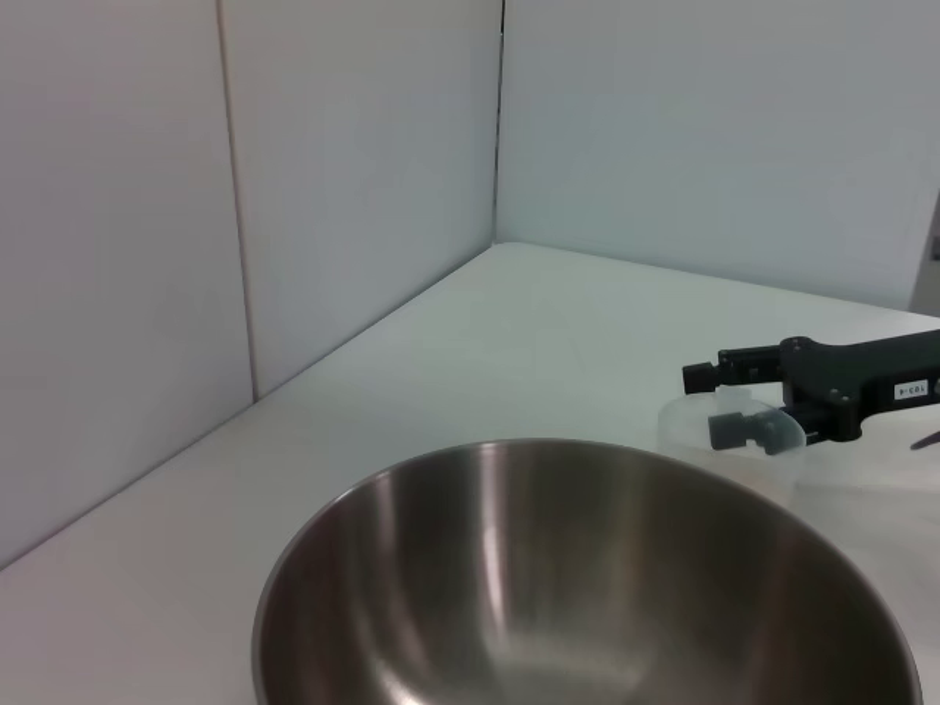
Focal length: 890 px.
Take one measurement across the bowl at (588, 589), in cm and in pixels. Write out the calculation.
Real size ≈ 21.5 cm
Edges: (272, 572), (858, 572)
Size in the image = 858 - 272 = 586 px
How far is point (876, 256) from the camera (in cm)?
78.9
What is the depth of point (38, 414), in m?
0.463
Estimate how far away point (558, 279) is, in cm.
84.5
